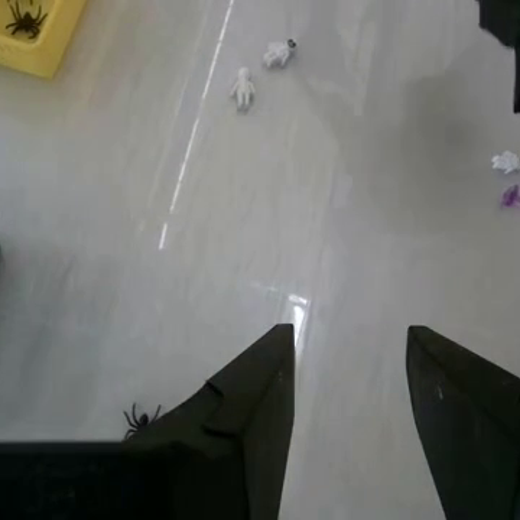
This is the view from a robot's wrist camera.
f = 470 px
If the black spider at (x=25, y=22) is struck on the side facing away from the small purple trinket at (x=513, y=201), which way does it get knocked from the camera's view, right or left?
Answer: right
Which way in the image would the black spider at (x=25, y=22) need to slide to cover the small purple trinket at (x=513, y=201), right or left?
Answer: right
